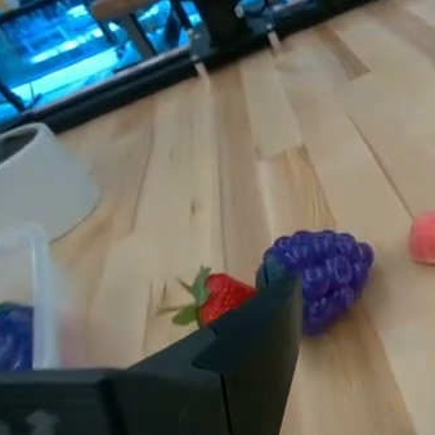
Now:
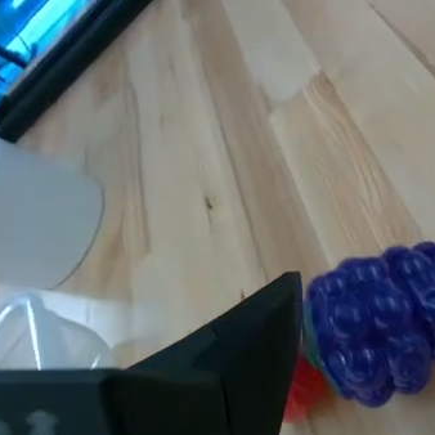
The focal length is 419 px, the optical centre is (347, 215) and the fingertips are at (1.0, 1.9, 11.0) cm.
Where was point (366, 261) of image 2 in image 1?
[298, 242]
